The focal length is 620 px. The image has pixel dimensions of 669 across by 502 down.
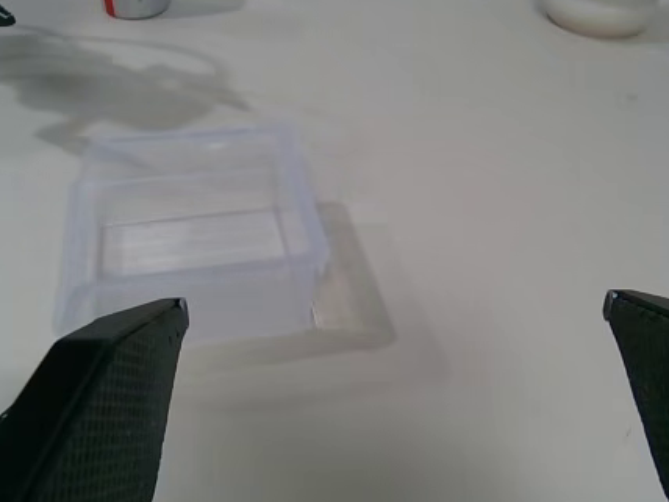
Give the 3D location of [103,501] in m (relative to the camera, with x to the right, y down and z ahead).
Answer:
(-0.026, 0.028, 0.069)

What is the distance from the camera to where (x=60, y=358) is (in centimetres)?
7.4

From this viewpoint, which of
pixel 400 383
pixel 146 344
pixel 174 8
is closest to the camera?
pixel 146 344

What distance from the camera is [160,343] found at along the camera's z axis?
9.2 cm

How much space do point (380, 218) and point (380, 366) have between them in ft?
0.313

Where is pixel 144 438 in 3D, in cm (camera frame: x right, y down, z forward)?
(-2.5, 2.5, 8.3)

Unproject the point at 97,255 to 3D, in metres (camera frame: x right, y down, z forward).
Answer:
(-0.111, 0.002, 0.295)

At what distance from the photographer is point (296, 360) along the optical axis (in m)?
0.254

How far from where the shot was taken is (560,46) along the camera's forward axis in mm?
508

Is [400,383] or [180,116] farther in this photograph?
[180,116]

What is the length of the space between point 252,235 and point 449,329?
0.351 ft

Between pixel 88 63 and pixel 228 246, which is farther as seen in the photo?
pixel 88 63

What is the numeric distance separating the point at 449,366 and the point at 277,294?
3.23 inches

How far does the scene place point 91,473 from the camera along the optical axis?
6.7 centimetres

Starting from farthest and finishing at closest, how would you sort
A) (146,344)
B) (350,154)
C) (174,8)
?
(174,8) → (350,154) → (146,344)

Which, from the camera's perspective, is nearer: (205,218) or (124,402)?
(124,402)

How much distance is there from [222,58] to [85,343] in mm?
407

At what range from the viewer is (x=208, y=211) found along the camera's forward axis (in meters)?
0.321

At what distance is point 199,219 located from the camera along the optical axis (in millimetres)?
316

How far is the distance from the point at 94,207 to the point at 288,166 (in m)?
0.105

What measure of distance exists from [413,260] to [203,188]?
0.119 m

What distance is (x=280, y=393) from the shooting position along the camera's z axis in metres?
0.241

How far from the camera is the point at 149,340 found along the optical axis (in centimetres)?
8.8
